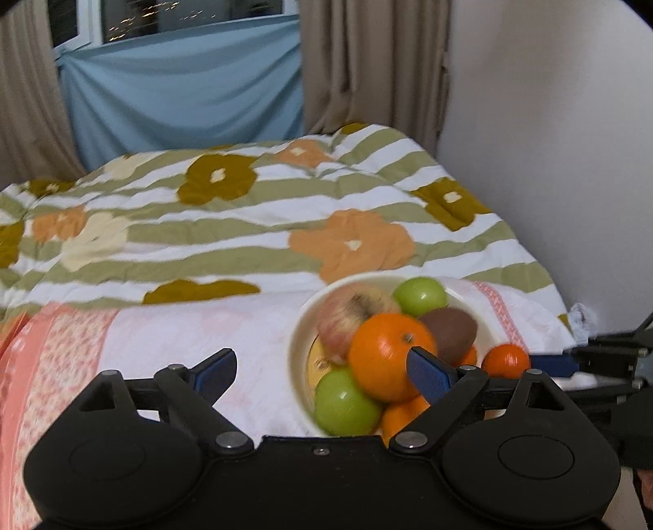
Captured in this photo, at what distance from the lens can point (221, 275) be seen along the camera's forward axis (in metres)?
0.607

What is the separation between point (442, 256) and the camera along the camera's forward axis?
25.61 inches

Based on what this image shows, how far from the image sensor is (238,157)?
864 millimetres

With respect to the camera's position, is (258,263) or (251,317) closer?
(251,317)

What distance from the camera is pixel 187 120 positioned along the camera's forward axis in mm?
1155

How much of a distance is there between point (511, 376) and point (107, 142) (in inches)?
65.89

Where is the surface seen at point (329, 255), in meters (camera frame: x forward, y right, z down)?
(0.653, 0.016, -0.062)

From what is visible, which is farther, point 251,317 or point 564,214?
point 564,214

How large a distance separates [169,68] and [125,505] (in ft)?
4.905

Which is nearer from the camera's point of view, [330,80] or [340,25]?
[340,25]

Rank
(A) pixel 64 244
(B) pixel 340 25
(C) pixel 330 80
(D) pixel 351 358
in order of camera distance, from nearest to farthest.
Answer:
1. (D) pixel 351 358
2. (A) pixel 64 244
3. (B) pixel 340 25
4. (C) pixel 330 80

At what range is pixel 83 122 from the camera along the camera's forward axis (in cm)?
97.0

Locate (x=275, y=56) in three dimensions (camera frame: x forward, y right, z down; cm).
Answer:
(105.0, -20.4, -99.3)

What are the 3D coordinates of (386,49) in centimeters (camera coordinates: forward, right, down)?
(90.0, 24.8, -90.8)

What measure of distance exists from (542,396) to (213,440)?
10.1 centimetres

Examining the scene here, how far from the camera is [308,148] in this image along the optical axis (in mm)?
1035

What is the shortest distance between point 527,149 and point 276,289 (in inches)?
35.74

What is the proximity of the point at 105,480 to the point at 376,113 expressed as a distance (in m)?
1.305

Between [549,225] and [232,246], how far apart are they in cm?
93.2

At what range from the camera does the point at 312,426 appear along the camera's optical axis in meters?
0.197

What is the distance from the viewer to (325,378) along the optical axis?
0.691 feet

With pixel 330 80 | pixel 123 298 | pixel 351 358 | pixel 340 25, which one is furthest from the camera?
pixel 330 80

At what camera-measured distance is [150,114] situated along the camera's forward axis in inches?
42.52
